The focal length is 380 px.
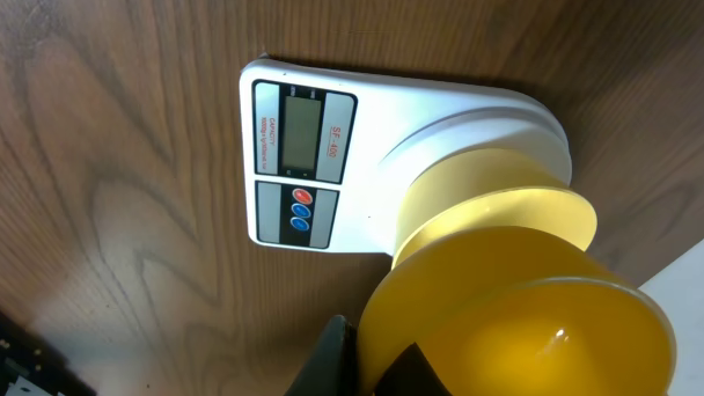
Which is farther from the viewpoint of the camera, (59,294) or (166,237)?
(59,294)

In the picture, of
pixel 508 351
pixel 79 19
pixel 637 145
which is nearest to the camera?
pixel 508 351

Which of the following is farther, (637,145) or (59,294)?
(59,294)

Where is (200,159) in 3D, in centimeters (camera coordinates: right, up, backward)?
(-9.8, 2.5, -24.6)

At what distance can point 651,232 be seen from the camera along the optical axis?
370 mm

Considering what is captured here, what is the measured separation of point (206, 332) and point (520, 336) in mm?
407

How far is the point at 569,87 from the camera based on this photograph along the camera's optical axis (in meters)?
0.233

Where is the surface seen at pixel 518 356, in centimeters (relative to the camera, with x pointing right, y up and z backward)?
(4.7, -4.5, -10.4)

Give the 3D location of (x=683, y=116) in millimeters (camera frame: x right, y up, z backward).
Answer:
(237, 58, -260)

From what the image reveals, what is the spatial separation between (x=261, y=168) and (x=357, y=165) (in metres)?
0.060

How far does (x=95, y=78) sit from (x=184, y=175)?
0.250 ft

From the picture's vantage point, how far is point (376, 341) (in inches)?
3.03

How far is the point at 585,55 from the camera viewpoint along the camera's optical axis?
217 mm

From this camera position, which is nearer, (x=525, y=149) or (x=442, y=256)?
(x=442, y=256)

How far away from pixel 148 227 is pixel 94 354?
0.862 feet

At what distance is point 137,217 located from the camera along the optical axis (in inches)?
11.02

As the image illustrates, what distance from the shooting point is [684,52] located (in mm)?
222

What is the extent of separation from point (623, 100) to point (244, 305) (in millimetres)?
372

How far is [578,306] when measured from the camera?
3.61 inches

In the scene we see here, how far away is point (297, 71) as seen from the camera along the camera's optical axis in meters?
0.193

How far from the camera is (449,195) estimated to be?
0.617 feet

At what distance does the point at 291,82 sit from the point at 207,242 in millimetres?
174

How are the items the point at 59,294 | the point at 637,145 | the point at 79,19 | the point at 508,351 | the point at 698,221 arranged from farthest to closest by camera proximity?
the point at 698,221
the point at 59,294
the point at 637,145
the point at 79,19
the point at 508,351
